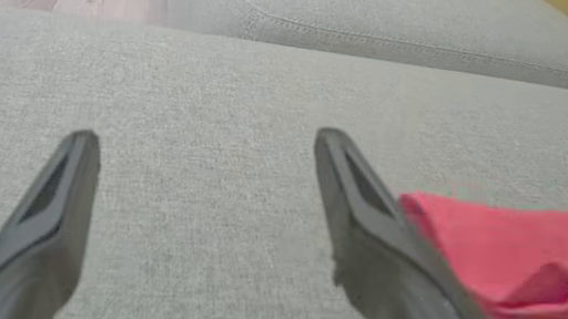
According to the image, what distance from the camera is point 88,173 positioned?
91 mm

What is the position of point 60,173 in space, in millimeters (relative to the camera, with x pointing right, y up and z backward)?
(-37, -3, -86)

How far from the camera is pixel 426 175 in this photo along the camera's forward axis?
0.952ft

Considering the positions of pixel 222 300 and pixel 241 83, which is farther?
pixel 241 83

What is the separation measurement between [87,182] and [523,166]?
0.945ft

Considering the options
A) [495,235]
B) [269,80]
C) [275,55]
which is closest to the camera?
[495,235]

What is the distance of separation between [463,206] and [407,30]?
0.410m

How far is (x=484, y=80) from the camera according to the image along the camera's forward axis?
1.456 feet

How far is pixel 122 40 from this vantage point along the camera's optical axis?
0.347m

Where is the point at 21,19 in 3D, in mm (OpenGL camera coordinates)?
(-176, 94, -339)

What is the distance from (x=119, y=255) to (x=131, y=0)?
126.3 cm

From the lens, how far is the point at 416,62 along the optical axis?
0.627m

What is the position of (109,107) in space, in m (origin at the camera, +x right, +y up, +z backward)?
(-0.087, 0.026, -0.263)

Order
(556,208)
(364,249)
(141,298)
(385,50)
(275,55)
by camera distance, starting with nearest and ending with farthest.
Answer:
1. (364,249)
2. (141,298)
3. (556,208)
4. (275,55)
5. (385,50)

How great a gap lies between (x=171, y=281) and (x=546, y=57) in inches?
24.34

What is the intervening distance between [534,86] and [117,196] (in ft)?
1.205

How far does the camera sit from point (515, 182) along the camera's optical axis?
1.016 ft

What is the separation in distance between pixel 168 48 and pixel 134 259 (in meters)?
0.192

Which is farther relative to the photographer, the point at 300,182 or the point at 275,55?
the point at 275,55

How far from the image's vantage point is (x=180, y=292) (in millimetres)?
190

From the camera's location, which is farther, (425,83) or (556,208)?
(425,83)

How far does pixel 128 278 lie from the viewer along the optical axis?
187 mm

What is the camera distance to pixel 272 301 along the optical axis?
199 millimetres
